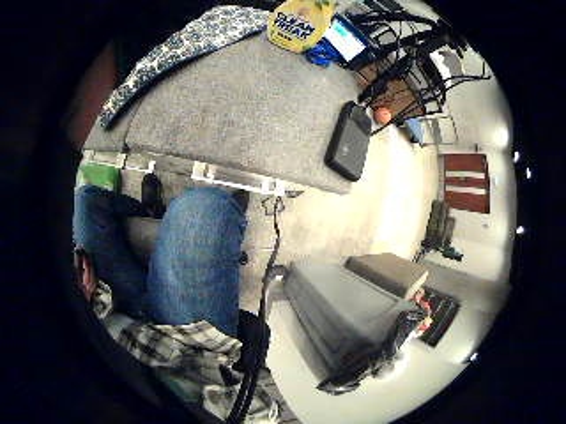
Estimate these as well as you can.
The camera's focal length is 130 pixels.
(1) i need the depth for the surface at (x=287, y=237)
A rough figure will do.
Solution: about 78 cm
(2) Is the surface at (x=379, y=119) more than 30 cm from where the picture was taken?
Solution: yep
(3) From where the camera sits, does the surface at (x=216, y=108) lie nearer than the surface at (x=345, y=101)?
Solution: yep
(4) Depth-wise, the surface at (x=368, y=142) or the surface at (x=398, y=129): which comes first?
Solution: the surface at (x=368, y=142)
(5) Guess how far the surface at (x=312, y=297) is from the lens. A rough figure will do.
Solution: about 53 cm
(6) Checking: how far is the surface at (x=312, y=297) from the surface at (x=216, y=108)? A rough figure will do.
Solution: about 71 cm
(7) How long would a straight line from the surface at (x=398, y=129) to the surface at (x=287, y=237) be? A rough figure will do.
Solution: about 171 cm
